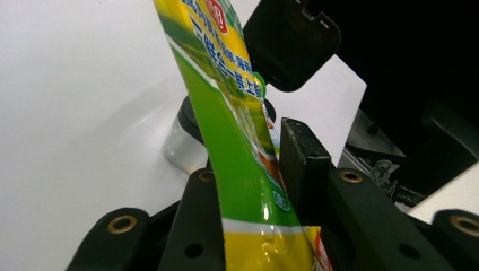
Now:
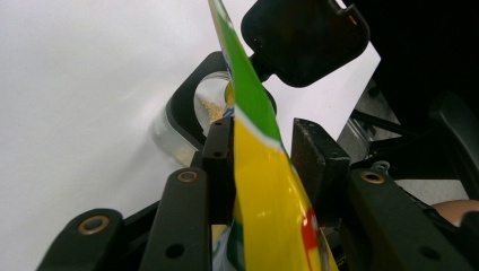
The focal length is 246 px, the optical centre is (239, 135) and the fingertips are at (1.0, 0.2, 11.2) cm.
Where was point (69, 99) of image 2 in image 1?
[90, 124]
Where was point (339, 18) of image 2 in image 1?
[313, 24]
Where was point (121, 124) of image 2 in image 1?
[136, 145]
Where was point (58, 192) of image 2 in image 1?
[79, 207]
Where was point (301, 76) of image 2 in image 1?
[291, 81]
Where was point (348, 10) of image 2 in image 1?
[319, 16]
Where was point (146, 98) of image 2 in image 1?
[158, 122]
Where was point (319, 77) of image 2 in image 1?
[308, 78]
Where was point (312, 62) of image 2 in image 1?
[299, 66]
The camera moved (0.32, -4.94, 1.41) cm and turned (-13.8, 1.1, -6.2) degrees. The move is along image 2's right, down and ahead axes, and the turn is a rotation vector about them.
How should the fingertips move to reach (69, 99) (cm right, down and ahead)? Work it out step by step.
Same point in image 1: (90, 124)
Lens distortion: small
With the camera's turn undone = (90, 124) rotated by (13.8, -1.1, 6.2) degrees = (81, 45)
Shift in y = 45 - 99 = -54 px
Pixels from centre = 45 - 135 = -90 px
Depth = (focal length * move down - pixels from centre * move ahead) / shift = (246 * (-4.94) - (-90) * 1.41) / (-54) = (-1215.24 - (-126.9)) / (-54) = -1088.34 / (-54) = 20.2 cm
Right of the camera = (x - centre x) * depth / focal length = (69 - 239) * 20.2 / 246 = -14.0 cm
Down from the camera = (y - centre y) * depth / focal length = (99 - 135) * 20.2 / 246 = -3.0 cm
Offset = (right, down, depth) - fingertips = (-14.0, -3.0, 20.2) - (1.0, 0.2, 11.2) = (-15.0, -3.2, 9.0) cm
Between the fingers? no
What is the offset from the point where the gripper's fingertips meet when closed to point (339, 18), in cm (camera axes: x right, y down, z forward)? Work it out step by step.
Same point in image 1: (313, 24)
Lens distortion: small
With the camera's turn undone = (313, 24) rotated by (13.8, -1.1, 6.2) degrees = (335, -46)
Shift in y = -46 - 18 = -64 px
Pixels from centre = -46 - 135 = -181 px
Depth = (focal length * move down - pixels from centre * move ahead) / shift = (246 * (-4.94) - (-181) * 1.41) / (-64) = (-1215.24 - (-255.21)) / (-64) = -960.03 / (-64) = 15.0 cm
Right of the camera = (x - centre x) * depth / focal length = (339 - 239) * 15.0 / 246 = 6.1 cm
Down from the camera = (y - centre y) * depth / focal length = (18 - 135) * 15.0 / 246 = -7.1 cm
Offset = (right, down, depth) - fingertips = (6.1, -7.1, 15.0) - (1.0, 0.2, 11.2) = (5.1, -7.3, 3.8) cm
Between the fingers? no
